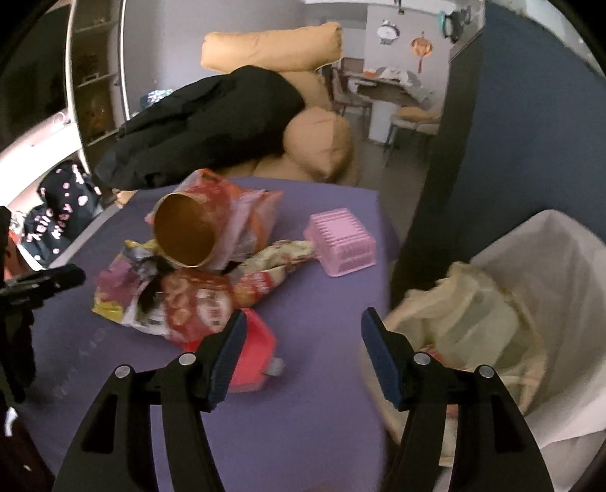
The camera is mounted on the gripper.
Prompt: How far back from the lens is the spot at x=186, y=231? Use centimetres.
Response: around 20.2 centimetres

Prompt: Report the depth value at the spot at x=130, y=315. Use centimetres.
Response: around 17.4 centimetres

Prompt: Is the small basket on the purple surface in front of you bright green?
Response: No, the small basket is pink.

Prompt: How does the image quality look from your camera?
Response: Slightly soft and hazy, with dark rounded corners.

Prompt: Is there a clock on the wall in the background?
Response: Yes, a round clock hangs on the far wall.

